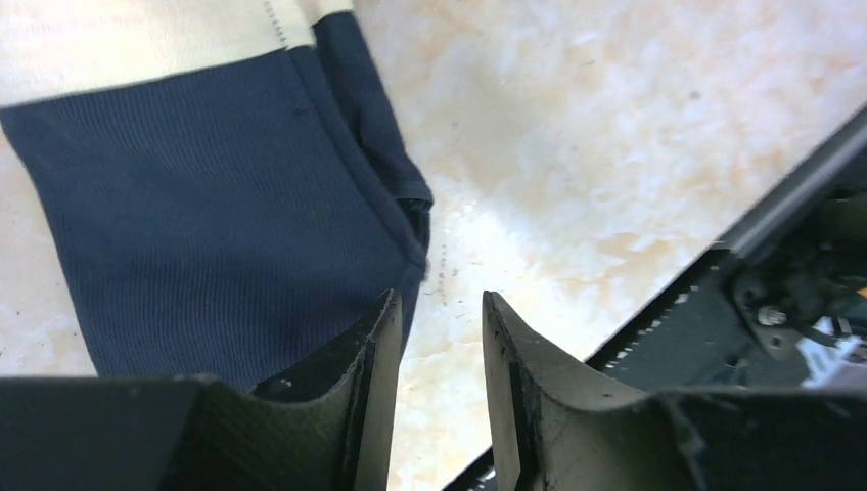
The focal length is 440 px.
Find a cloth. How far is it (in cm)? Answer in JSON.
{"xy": [236, 196], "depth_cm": 19.5}
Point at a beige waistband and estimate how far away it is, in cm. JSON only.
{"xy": [125, 50], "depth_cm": 18.2}
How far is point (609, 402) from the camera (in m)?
0.065
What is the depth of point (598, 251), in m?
0.261
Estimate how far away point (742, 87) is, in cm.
28.4
